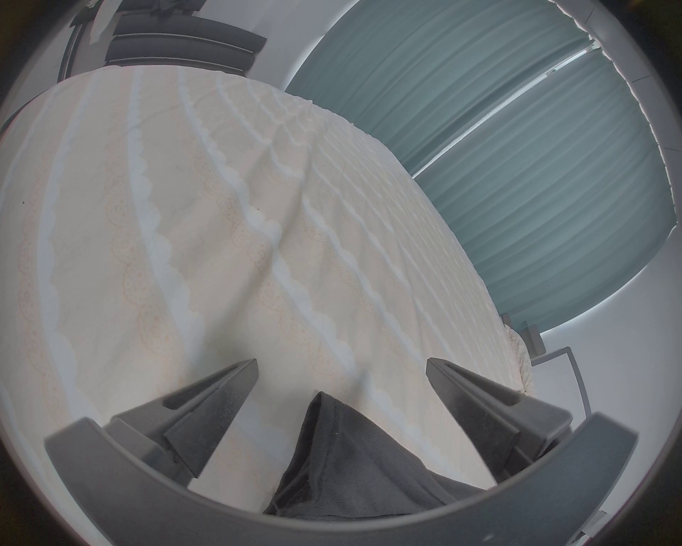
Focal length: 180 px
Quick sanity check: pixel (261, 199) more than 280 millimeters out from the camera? No
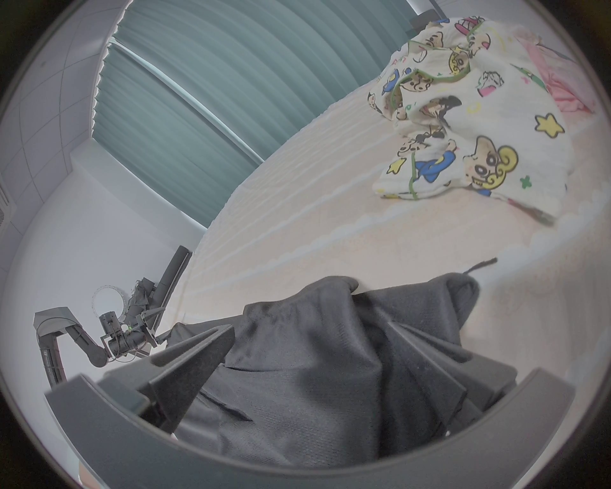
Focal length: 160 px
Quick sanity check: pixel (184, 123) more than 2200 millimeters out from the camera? No
